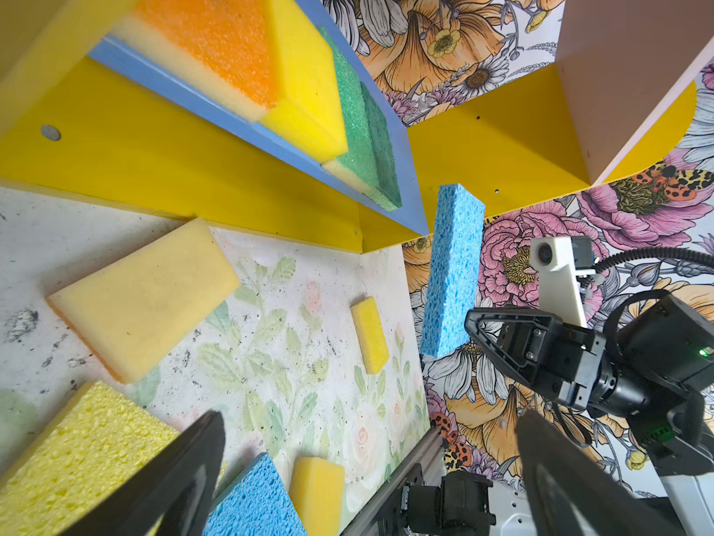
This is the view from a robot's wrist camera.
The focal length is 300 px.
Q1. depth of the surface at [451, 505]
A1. 0.461m

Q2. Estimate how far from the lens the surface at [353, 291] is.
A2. 0.548m

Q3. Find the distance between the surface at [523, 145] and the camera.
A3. 0.472m

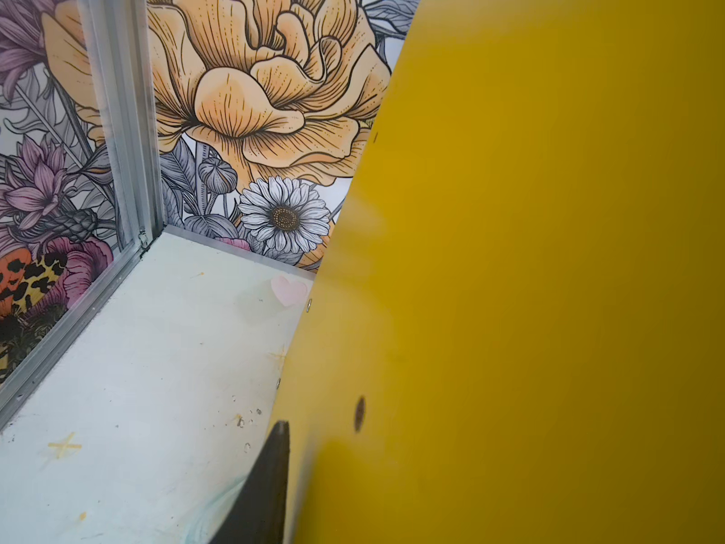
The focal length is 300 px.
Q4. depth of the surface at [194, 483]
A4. 0.251m

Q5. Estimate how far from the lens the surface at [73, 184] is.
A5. 0.281m

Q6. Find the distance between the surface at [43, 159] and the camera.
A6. 0.240m

